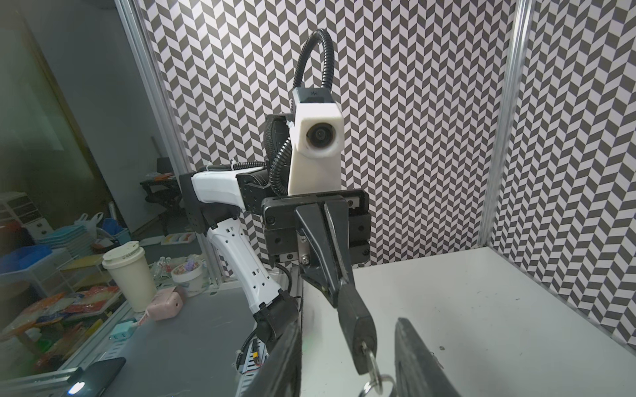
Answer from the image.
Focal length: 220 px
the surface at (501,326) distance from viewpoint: 0.551 m.
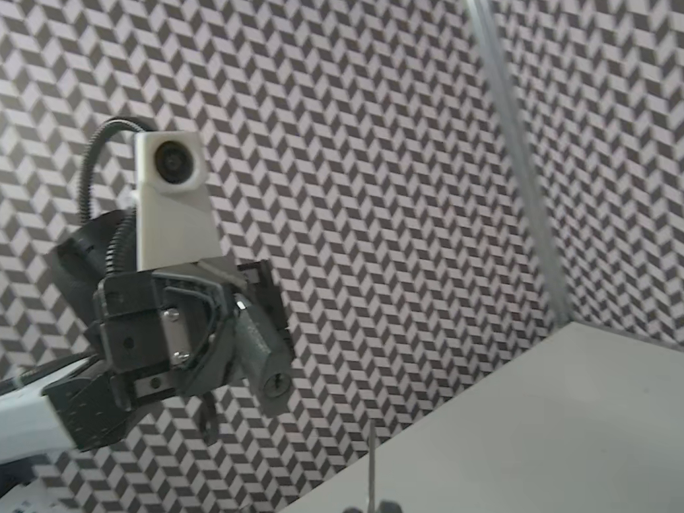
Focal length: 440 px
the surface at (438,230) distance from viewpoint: 0.841 m.
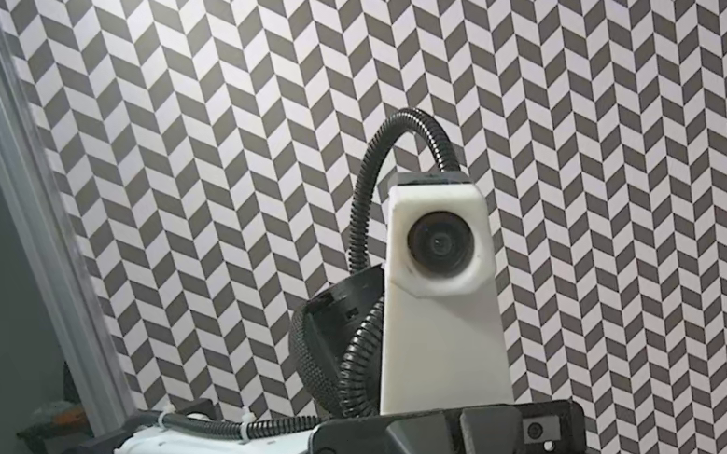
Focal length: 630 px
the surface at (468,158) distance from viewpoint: 0.708 m.
